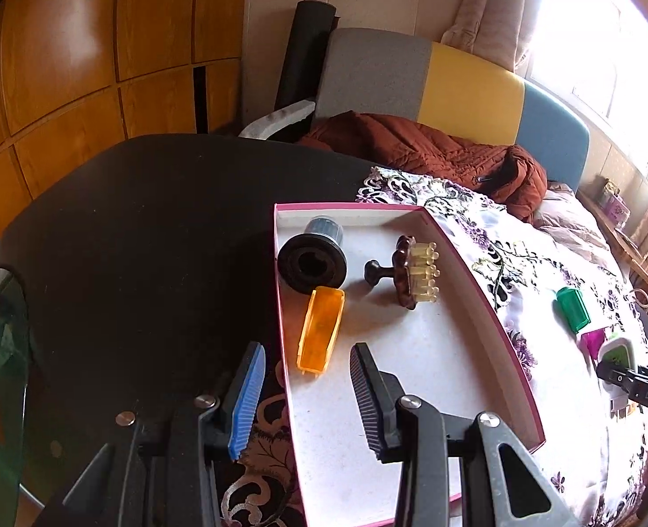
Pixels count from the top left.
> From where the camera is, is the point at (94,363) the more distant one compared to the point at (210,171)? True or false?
false
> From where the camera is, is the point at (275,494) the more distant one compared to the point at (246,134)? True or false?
false
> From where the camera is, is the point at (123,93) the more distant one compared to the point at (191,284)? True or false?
true
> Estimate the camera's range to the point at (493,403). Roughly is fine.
7 inches
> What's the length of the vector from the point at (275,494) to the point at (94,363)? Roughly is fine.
7 inches
